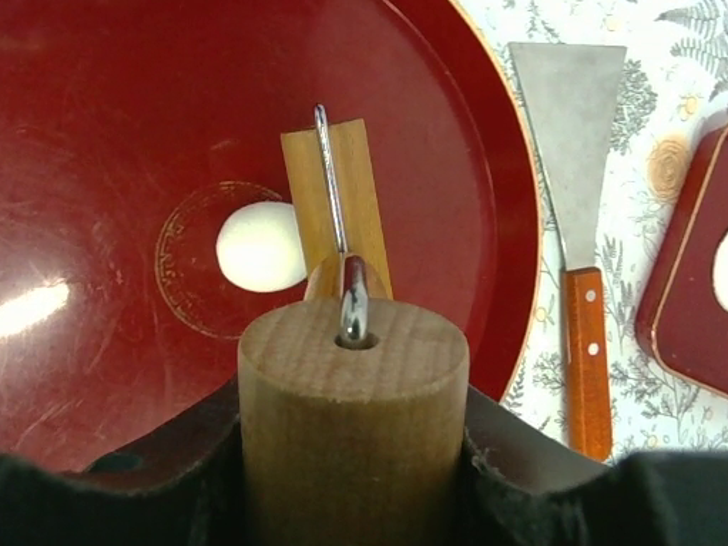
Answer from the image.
How much more remote from the camera is the spot at 720,237 than the spot at 84,263?
approximately 15.8 centimeters

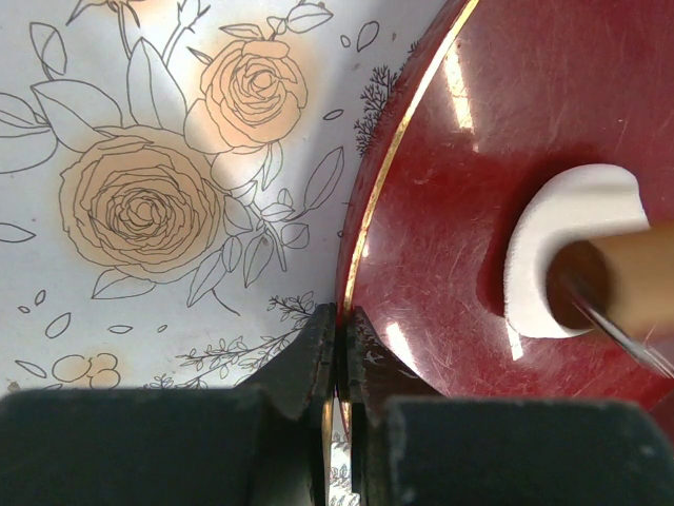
How much more remote from the camera is the spot at 460,275 than the spot at 151,113?
approximately 5.1 centimeters

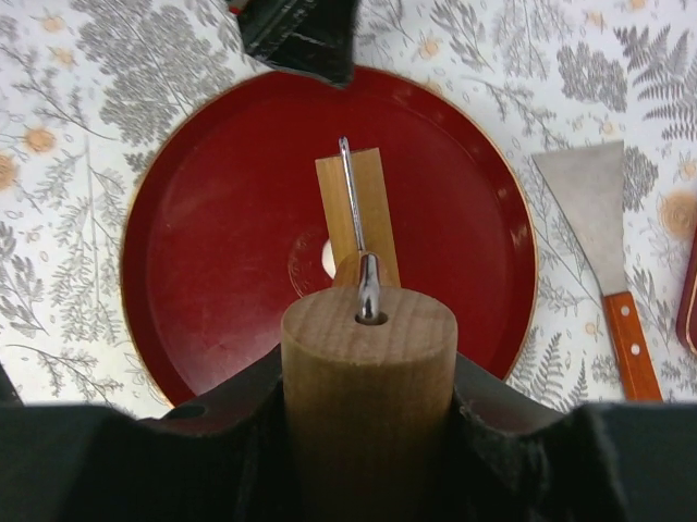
How much more remote from the camera is the spot at 653,385 than the spot at 369,228?
approximately 14.7 centimeters

